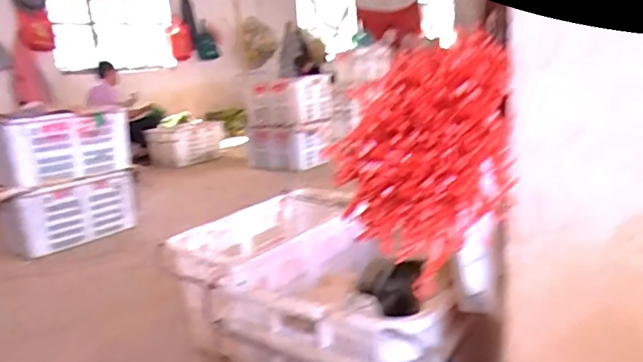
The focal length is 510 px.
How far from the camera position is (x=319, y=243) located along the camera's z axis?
50.73 inches

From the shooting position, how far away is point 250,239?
5.973ft

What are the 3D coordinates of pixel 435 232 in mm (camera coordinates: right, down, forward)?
(124, 56, 551)

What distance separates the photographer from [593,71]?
1.716 feet

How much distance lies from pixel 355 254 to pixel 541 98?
0.89m

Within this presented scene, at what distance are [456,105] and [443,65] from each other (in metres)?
0.05

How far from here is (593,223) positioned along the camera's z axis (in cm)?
55.9

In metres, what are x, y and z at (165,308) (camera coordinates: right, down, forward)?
(-0.535, 0.439, 1.745)

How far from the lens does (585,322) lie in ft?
1.93

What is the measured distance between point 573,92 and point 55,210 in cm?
255.0

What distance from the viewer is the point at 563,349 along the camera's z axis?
61.1 centimetres

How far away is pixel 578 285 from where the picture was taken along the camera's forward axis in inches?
22.96

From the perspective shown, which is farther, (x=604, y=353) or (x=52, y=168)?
(x=52, y=168)

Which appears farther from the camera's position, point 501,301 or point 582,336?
point 501,301

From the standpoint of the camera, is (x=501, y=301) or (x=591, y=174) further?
(x=501, y=301)

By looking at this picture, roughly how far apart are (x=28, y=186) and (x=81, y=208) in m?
0.30

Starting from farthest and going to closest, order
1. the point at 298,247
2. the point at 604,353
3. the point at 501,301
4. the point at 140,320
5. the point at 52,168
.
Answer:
the point at 52,168 > the point at 140,320 > the point at 298,247 > the point at 501,301 > the point at 604,353

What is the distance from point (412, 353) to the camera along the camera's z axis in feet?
2.61

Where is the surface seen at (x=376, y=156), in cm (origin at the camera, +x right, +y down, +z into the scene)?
(6.0, -2.7, 56.0)

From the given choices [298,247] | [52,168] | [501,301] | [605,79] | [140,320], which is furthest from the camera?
[52,168]

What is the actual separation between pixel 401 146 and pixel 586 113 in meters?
0.20

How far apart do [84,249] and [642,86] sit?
2.49m

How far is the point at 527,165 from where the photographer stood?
1.919 feet
